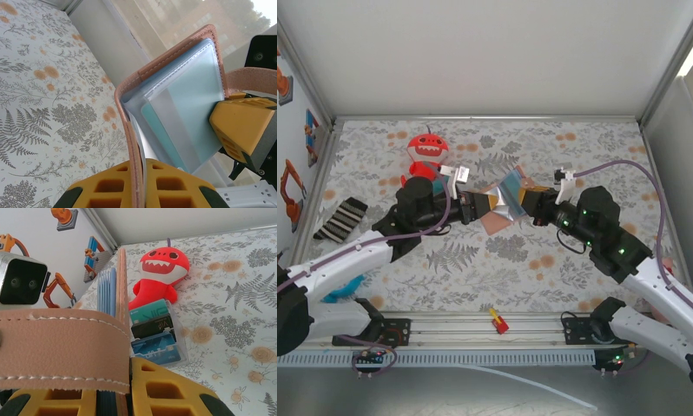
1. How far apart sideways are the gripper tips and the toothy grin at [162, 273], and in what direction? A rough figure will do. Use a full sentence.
The TCP must translate sideways to align with the toothy grin at [162, 273], by 12 cm to the right.
